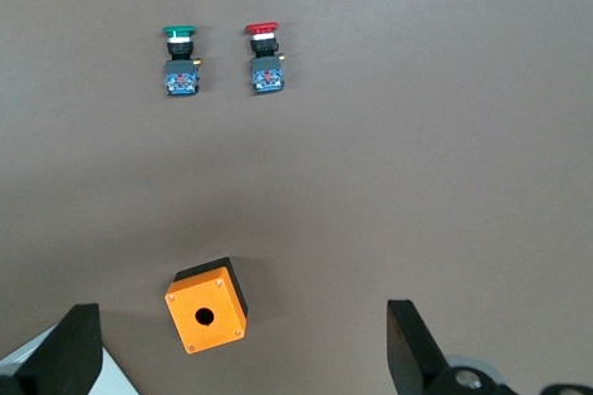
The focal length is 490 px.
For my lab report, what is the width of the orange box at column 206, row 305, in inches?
Approximately 3.3 inches.
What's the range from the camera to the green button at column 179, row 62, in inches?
21.7 inches or so.
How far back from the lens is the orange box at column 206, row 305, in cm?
About 55.7 centimeters.
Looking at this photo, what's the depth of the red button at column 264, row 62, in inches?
That's 21.6 inches.
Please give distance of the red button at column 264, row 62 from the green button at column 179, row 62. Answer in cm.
It's about 9.7 centimeters.
